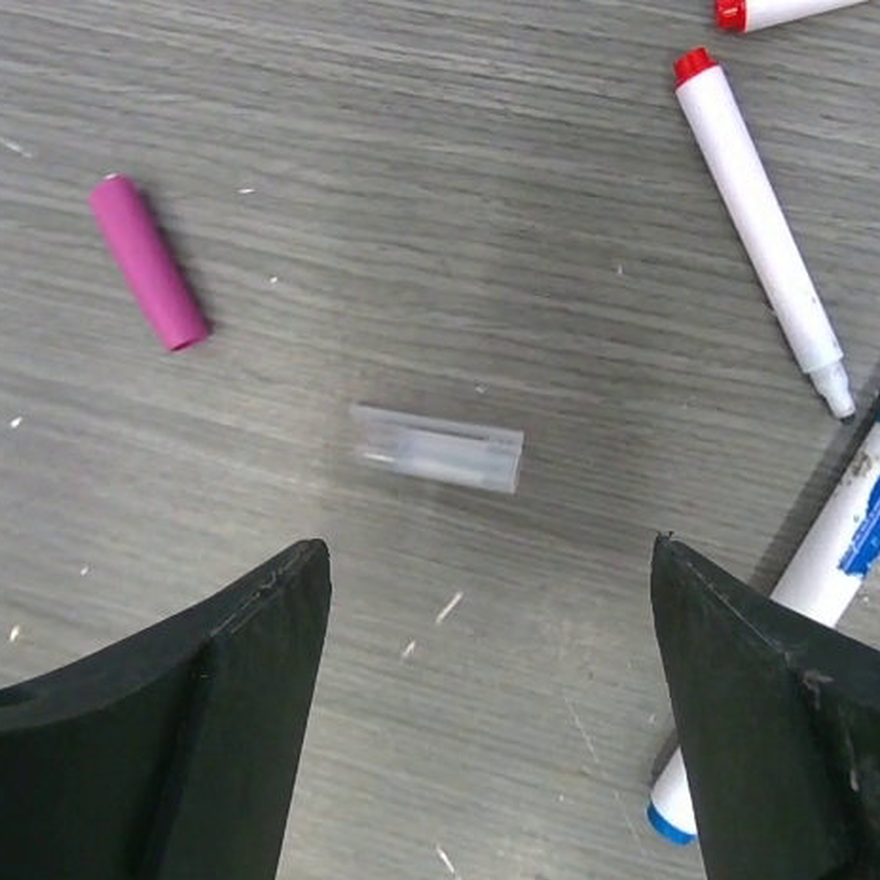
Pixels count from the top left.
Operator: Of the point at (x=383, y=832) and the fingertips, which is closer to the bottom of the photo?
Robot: the point at (x=383, y=832)
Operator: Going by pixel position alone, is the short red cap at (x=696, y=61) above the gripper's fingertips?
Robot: yes
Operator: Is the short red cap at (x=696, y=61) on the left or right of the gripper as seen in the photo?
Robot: right
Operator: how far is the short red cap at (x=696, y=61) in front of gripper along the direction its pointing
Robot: 3.0 inches
